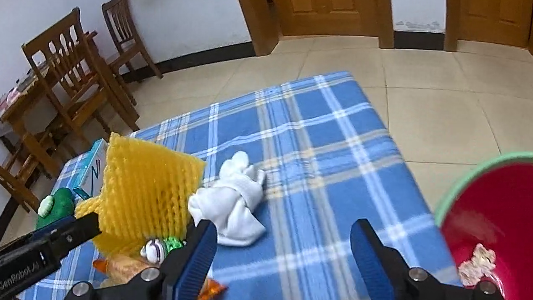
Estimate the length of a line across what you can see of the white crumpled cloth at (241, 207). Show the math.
True span ≈ 5.8 cm
Endpoints: (213, 181), (266, 231)
Apparent span = √((266 - 213)² + (231 - 181)²) = 73 px
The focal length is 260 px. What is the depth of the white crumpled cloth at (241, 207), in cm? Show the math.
Distance = focal length · true span / apparent span = 260 · 5.8 / 73 = 20.7 cm
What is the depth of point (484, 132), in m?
0.862
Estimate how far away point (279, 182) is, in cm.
23.7
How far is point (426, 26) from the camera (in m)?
1.290
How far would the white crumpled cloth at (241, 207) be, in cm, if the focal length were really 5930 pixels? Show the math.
Distance = focal length · true span / apparent span = 5930 · 5.8 / 73 = 471.2 cm
